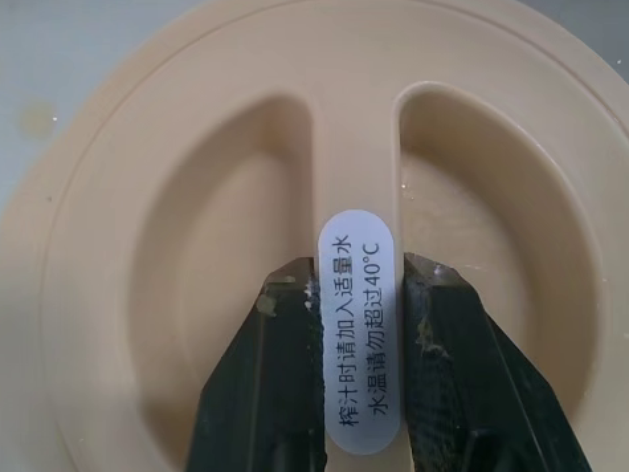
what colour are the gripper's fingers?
the gripper's fingers are black.
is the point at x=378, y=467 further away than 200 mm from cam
no
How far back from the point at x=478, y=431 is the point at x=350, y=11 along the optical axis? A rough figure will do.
~48 mm
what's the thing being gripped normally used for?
covering a container
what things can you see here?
a round plastic lid, a label, gripper fingers
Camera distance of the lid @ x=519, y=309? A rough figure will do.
~110 mm
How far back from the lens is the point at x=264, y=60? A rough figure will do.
~106 mm
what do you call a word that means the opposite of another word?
a word that means the opposite of another is called an antonym.
